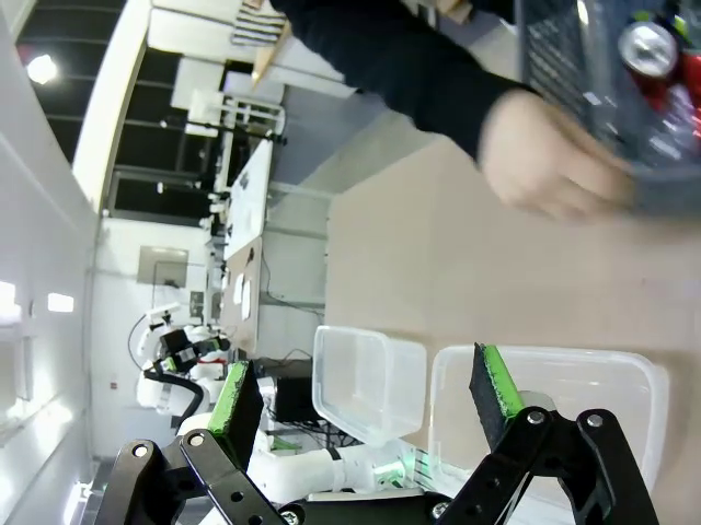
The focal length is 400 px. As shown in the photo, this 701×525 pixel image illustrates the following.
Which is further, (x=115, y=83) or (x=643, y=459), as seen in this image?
(x=115, y=83)

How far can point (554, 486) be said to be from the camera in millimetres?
425

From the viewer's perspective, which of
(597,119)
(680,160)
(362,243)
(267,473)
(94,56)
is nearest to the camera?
(680,160)

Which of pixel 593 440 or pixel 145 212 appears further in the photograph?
pixel 145 212

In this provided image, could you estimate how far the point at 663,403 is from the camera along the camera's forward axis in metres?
0.317

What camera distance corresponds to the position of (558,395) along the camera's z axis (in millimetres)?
452

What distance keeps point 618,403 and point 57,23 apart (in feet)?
18.848

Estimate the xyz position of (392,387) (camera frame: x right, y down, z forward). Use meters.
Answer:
(0.088, 0.245, 0.804)

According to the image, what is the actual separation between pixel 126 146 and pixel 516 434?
5.035 m

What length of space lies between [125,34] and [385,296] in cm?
484.8

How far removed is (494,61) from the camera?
1.682 metres

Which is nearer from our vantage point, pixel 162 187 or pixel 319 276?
pixel 319 276

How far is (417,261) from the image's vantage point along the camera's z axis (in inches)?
30.12

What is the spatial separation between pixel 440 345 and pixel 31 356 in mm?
3429

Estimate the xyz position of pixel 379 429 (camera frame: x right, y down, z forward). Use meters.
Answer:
(0.063, 0.345, 0.818)

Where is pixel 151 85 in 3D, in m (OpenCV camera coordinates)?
(-2.463, -2.291, 4.139)

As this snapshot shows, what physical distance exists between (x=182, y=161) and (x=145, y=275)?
55.89 inches

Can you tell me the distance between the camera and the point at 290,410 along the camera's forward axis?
2.083 metres

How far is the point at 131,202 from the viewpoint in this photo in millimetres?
4124

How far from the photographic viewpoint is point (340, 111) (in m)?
3.249

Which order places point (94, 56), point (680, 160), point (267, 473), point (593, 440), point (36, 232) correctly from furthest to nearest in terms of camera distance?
point (94, 56) > point (36, 232) > point (267, 473) > point (680, 160) > point (593, 440)

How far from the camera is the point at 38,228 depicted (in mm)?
2663

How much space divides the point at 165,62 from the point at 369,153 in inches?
133.67
